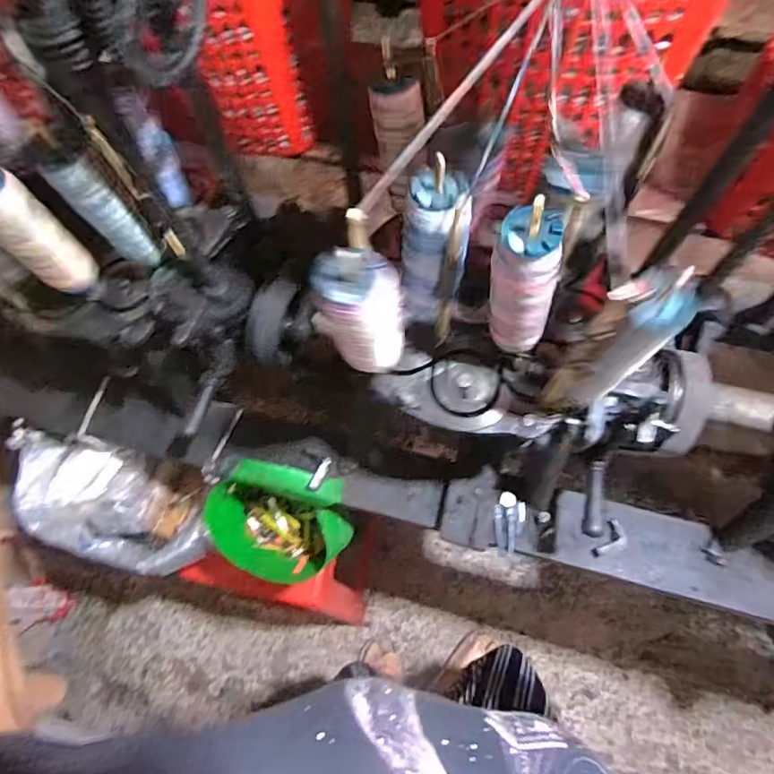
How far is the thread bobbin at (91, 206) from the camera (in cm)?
52.1
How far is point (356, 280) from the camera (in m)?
0.412
